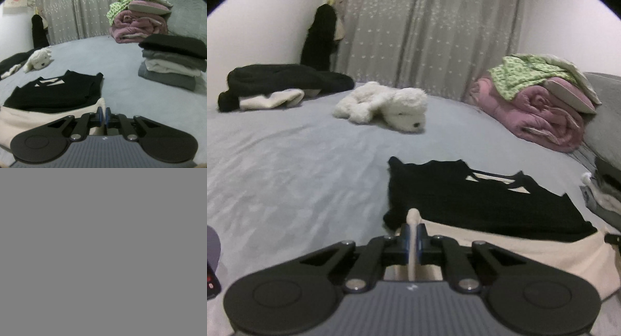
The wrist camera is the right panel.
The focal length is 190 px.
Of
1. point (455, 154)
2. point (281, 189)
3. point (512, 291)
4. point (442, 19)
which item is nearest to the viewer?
point (512, 291)

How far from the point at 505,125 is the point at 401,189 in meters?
0.907

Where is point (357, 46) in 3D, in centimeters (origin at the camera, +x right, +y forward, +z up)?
(-66.0, 186.1, 164.5)

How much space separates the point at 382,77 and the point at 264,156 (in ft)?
7.228

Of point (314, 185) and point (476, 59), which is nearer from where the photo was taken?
point (314, 185)

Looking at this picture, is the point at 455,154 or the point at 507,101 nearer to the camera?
the point at 455,154

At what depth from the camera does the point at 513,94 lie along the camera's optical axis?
2.725 feet

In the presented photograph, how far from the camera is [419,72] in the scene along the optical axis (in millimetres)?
2034

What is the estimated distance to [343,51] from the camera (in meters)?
1.888

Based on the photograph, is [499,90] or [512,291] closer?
[512,291]

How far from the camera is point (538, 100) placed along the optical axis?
764 mm

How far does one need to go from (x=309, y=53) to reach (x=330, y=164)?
229.3 cm

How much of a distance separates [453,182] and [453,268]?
0.236m

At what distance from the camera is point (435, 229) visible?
0.204 metres

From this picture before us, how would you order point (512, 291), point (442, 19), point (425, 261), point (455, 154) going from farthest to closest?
point (442, 19), point (455, 154), point (425, 261), point (512, 291)

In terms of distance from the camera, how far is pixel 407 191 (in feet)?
0.801

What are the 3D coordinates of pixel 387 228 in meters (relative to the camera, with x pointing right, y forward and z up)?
(-0.027, 0.205, -0.050)

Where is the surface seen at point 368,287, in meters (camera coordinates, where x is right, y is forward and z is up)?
(-0.015, 0.058, -0.035)

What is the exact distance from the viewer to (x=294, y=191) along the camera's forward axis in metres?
0.214

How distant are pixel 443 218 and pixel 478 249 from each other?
0.137 meters

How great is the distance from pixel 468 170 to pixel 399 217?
0.661 ft

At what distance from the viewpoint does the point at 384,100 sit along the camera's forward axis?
455mm

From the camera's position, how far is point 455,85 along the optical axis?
2.123 m
